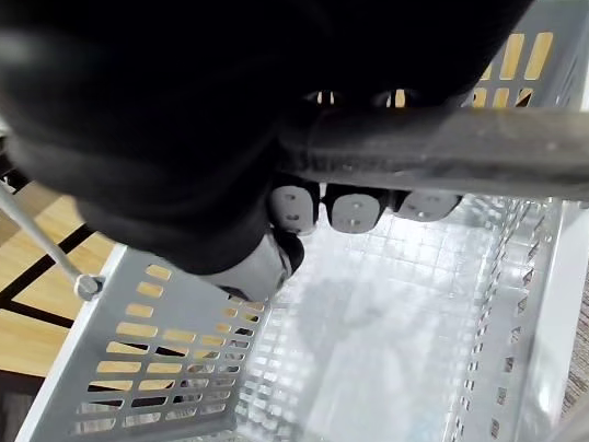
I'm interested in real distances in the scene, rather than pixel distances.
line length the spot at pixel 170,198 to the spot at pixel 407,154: 1.8 inches
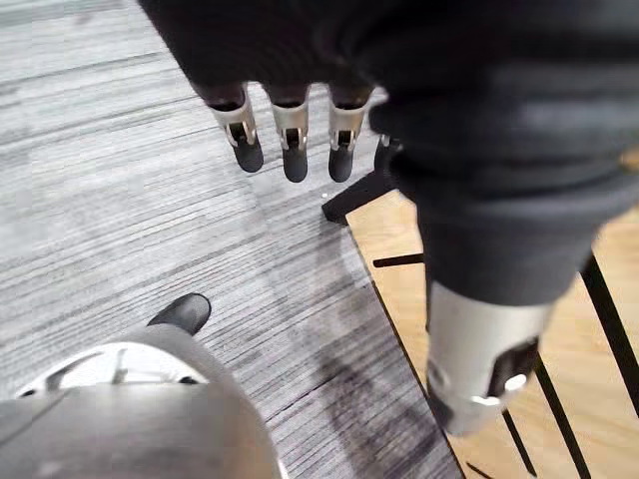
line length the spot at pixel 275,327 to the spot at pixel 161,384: 15.5 inches
